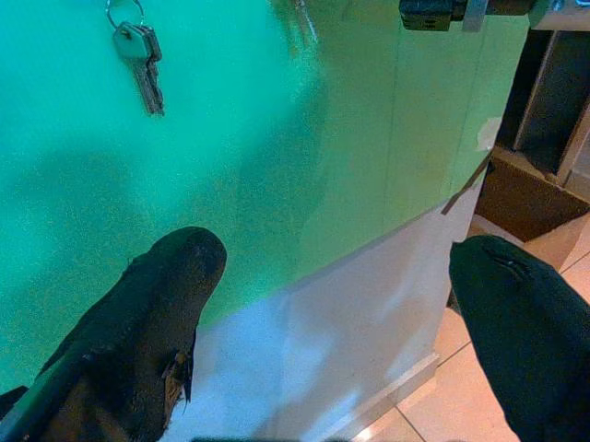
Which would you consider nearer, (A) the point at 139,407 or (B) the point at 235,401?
(A) the point at 139,407

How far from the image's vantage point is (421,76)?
342 mm

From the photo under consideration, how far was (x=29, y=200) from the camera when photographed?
0.219 m

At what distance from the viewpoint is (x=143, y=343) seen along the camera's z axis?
6.3 centimetres

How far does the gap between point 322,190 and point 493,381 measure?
0.919 ft

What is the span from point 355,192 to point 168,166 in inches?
7.58

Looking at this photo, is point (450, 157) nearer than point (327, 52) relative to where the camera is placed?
No

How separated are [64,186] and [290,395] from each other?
0.476m

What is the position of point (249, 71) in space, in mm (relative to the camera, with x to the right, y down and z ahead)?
(-33, -100, 252)

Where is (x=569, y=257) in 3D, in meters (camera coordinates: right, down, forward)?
(0.703, 0.097, 0.968)

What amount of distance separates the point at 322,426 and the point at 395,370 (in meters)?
0.195

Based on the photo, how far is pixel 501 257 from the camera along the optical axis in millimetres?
81

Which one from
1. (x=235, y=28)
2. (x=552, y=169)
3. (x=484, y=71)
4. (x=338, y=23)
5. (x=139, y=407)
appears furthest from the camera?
(x=552, y=169)

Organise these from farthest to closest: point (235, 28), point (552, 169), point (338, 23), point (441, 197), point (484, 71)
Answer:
point (552, 169) → point (441, 197) → point (484, 71) → point (338, 23) → point (235, 28)

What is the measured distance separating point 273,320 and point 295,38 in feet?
0.976

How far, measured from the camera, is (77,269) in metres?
0.258

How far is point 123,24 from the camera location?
0.193 m

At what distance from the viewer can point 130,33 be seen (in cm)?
19.2

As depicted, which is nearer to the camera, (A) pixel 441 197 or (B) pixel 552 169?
(A) pixel 441 197

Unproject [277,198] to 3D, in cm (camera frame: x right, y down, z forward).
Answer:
(-1.8, -1.9, 32.7)

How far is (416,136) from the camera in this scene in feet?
1.263

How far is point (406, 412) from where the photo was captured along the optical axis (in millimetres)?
785

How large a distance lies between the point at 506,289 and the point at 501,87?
42.2 cm
